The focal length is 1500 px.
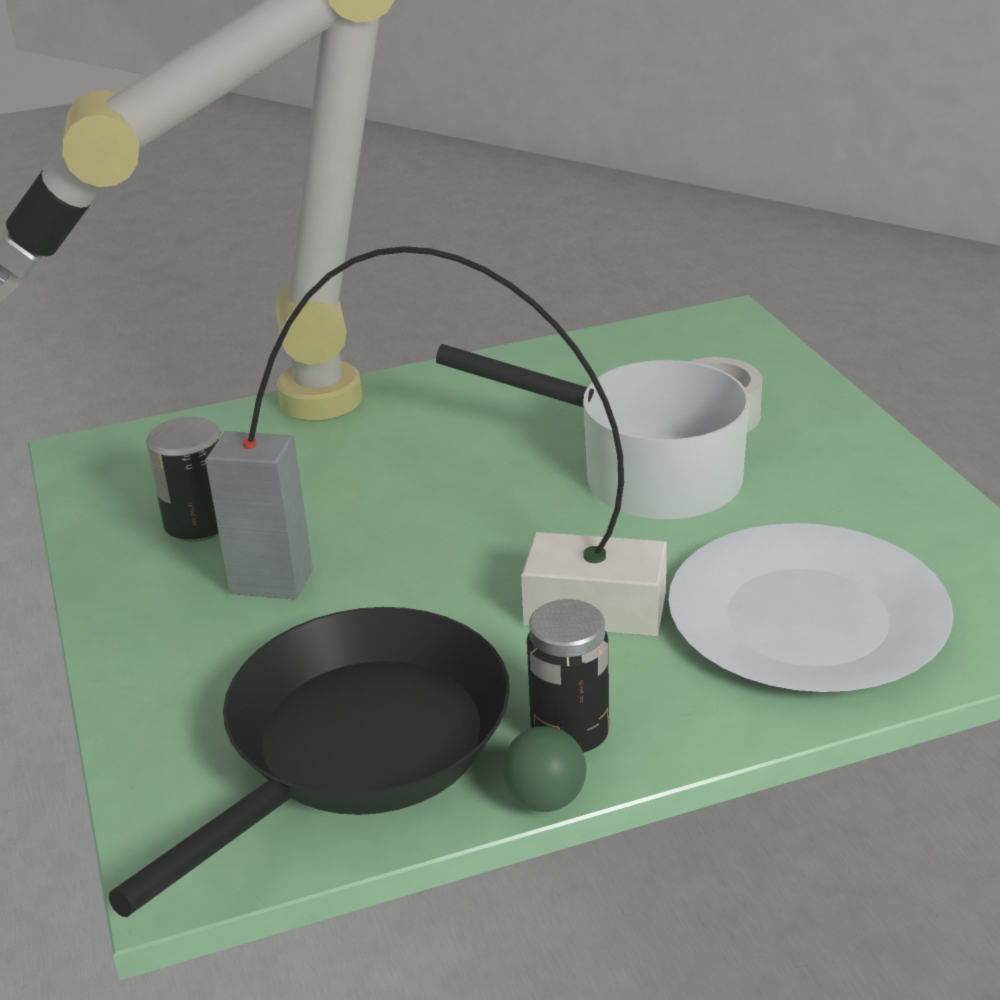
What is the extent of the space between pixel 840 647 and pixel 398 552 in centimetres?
44.6

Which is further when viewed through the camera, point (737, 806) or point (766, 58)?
point (766, 58)

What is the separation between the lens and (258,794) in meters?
1.16

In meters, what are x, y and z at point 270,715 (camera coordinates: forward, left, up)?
(1.305, 0.199, -0.187)

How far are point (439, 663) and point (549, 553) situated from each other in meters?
0.15

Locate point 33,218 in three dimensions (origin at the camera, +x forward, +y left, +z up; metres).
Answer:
(1.542, 0.478, 0.289)

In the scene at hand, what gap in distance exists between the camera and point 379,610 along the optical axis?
1359 millimetres

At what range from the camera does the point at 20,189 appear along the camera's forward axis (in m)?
4.77

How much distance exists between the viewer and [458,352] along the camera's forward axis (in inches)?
63.26

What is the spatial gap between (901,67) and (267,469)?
311.7 centimetres

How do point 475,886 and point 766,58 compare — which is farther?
point 766,58

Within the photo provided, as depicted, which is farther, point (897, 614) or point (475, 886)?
point (475, 886)

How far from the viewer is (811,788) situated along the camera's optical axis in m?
2.38

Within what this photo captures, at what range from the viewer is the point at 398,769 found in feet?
4.07

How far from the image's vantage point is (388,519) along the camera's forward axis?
5.125 feet

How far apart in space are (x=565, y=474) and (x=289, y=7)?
1.818 ft

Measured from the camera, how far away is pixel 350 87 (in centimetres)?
155.9

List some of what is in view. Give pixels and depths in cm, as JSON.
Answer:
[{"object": "jar", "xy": [569, 670], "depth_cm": 119.5}, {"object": "can", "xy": [184, 476], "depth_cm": 149.8}]
